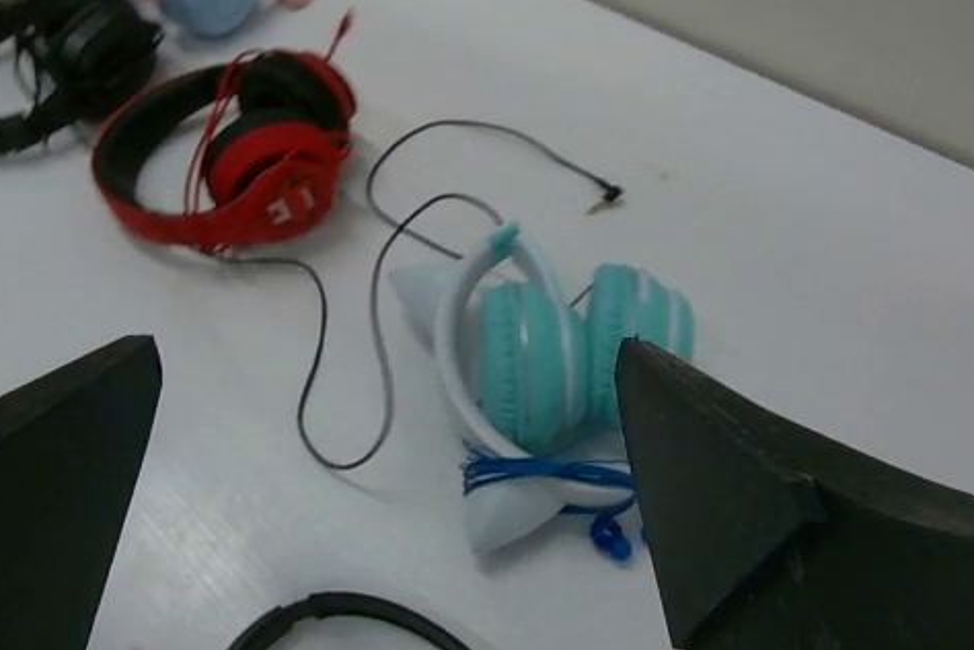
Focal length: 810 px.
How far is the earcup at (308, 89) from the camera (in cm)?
54.7
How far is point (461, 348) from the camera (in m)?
0.441
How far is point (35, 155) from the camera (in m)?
0.620
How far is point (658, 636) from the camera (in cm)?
38.1
